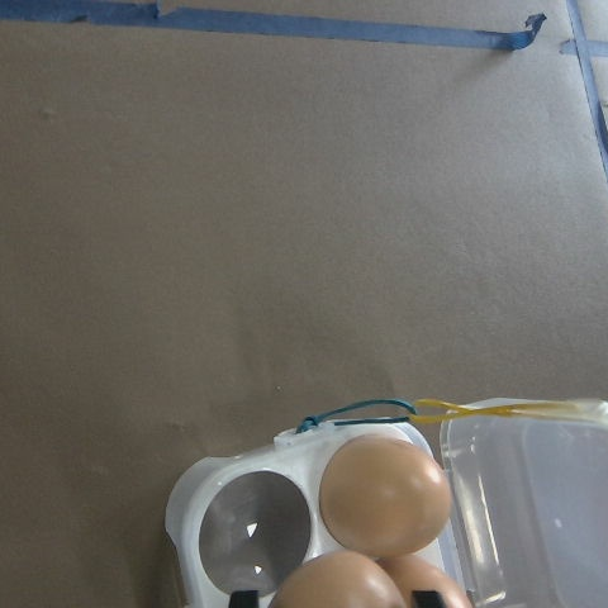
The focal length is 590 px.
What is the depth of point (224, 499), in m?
0.203
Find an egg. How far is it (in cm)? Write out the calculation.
Pixel: (385, 494)
Endpoints: (319, 495), (450, 495)
Apparent size = 450 - 319 = 131 px
Physical size ~ 4.6 cm
Distance = focal length * physical size / apparent size = 590 * 4.6 / 131 = 20.7 cm
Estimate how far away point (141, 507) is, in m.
0.216
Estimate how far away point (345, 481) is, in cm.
21.1
